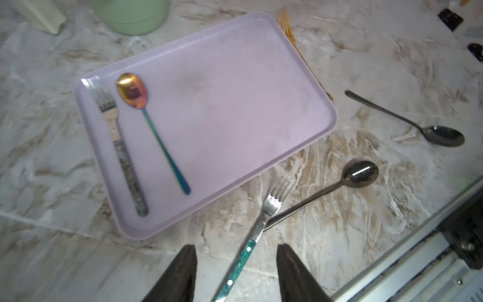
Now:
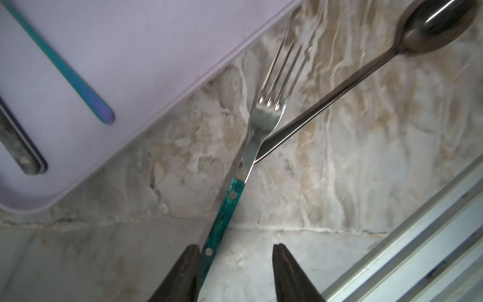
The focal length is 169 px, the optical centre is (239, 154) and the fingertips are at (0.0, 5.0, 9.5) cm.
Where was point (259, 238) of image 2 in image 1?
[259, 279]
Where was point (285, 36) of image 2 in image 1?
[285, 165]
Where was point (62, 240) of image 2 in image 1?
[142, 260]
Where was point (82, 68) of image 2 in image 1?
[179, 162]
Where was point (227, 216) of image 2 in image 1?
[243, 261]
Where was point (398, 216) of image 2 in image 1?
[342, 280]
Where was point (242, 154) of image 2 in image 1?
[256, 225]
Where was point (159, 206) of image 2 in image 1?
[204, 248]
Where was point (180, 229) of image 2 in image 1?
[214, 265]
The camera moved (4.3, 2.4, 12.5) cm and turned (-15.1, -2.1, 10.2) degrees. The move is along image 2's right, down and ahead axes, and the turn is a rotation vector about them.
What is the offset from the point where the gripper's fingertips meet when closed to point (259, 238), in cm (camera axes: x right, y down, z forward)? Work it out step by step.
In image 1: (259, 279)
Lens distortion: small, but non-square pixels can throw off triangulation
Estimated depth ≈ 14.3 cm
Right of the camera ≈ 1.7 cm
Down from the camera ≈ 6.6 cm
From the fingertips = (right, down, depth) - fingertips = (1.7, 6.6, 14.3) - (0.0, 5.0, 9.5) = (1.7, 1.6, 4.8) cm
Between the fingers? no
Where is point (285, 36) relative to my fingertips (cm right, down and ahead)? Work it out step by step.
In image 1: (285, 165)
Lens distortion: small, but non-square pixels can throw off triangulation
Estimated depth ≈ 14.5 cm
Right of the camera ≈ 4.0 cm
Down from the camera ≈ -9.5 cm
From the fingertips = (right, down, depth) - fingertips = (4.0, -9.5, 14.5) - (0.0, 5.0, 9.5) = (4.0, -14.5, 5.0) cm
Between the fingers? no
